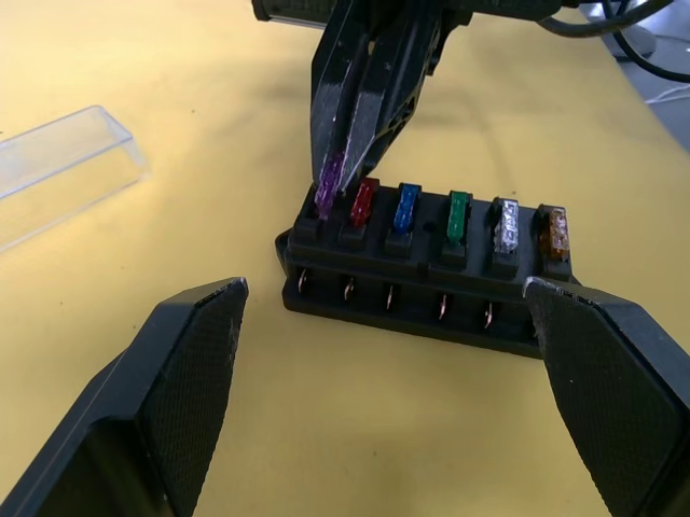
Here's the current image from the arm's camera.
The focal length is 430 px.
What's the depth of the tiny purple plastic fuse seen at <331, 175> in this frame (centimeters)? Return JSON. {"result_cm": 13.5}
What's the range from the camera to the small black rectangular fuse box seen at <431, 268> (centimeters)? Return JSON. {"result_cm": 13.3}
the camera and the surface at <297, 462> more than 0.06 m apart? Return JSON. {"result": true}
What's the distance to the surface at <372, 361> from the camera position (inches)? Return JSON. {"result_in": 5.8}
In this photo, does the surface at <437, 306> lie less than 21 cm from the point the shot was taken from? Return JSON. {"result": true}
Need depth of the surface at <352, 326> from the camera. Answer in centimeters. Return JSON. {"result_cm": 15.6}
